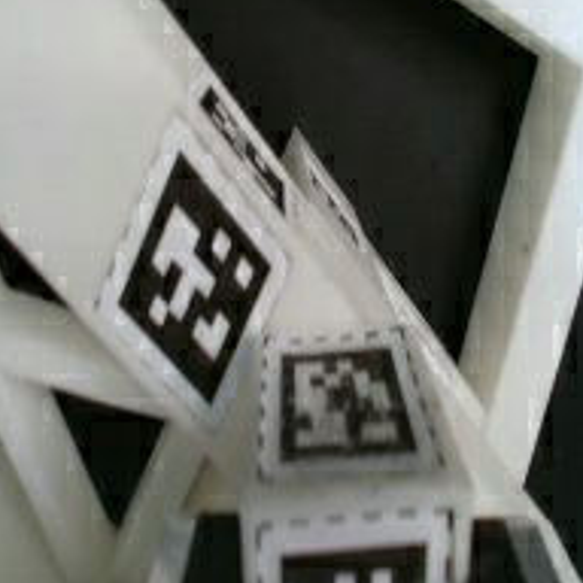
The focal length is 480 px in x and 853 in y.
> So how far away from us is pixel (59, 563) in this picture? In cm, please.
10.7 centimetres
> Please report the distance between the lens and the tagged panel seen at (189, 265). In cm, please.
8.7 centimetres
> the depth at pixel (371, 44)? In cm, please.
17.7 centimetres
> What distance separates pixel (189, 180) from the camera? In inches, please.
3.3 inches
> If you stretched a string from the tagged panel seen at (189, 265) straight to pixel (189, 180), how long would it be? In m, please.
0.009 metres
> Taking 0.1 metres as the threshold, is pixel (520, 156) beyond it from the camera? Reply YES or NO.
YES
